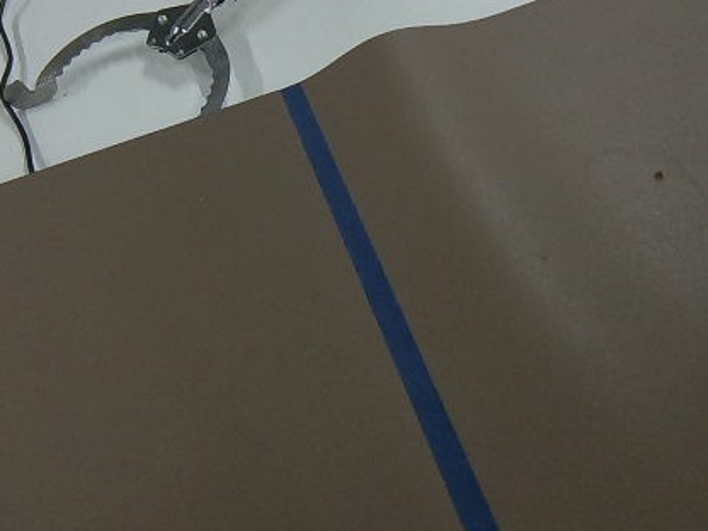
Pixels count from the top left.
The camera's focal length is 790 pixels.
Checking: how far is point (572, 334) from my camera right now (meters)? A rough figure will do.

Maybe 0.28 meters.

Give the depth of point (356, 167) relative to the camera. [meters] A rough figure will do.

That's 0.34 meters.

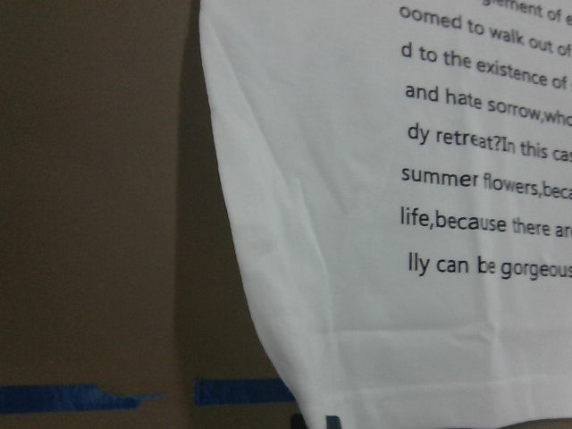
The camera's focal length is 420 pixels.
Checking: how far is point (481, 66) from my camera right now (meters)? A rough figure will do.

Maybe 0.23 meters.

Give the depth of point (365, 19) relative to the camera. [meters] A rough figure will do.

That's 0.22 meters.

